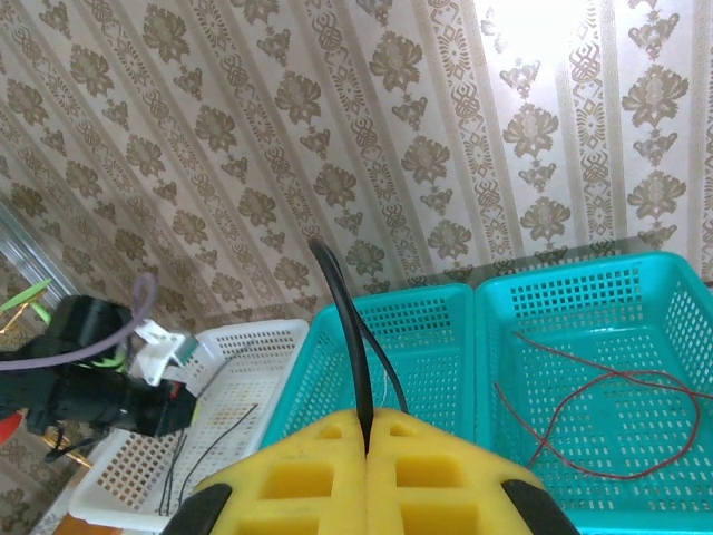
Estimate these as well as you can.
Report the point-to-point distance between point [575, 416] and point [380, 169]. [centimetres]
41.4 centimetres
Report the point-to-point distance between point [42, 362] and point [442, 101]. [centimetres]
53.0 centimetres
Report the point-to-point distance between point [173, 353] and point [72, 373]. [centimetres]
11.6 centimetres
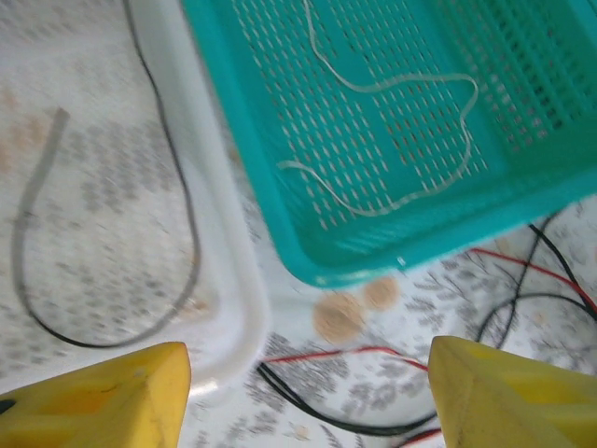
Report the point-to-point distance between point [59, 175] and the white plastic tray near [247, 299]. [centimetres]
22.2 centimetres
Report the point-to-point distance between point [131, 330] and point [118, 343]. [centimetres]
1.3 centimetres
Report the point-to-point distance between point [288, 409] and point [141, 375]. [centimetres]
24.0 centimetres
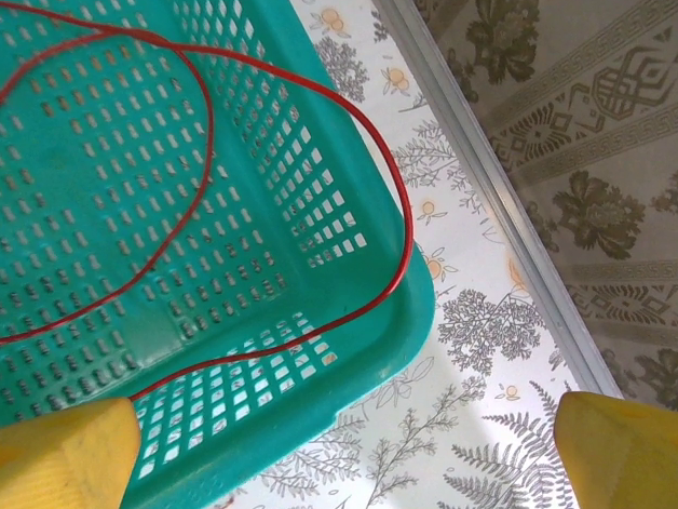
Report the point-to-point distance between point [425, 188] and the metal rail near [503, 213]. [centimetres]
10.5 centimetres
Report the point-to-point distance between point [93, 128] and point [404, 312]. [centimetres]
21.3 centimetres
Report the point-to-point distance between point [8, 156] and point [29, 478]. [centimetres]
24.3 centimetres
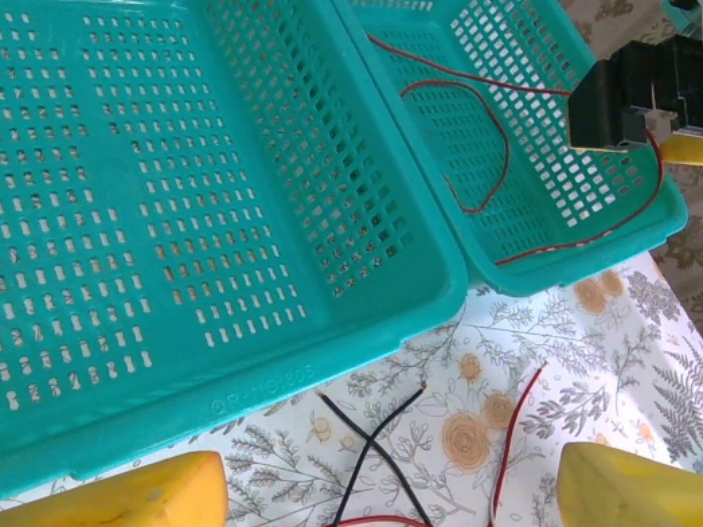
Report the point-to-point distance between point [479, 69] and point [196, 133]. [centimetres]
31.0 centimetres
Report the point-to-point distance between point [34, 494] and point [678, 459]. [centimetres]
48.2 centimetres
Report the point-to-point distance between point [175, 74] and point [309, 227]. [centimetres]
15.4 centimetres
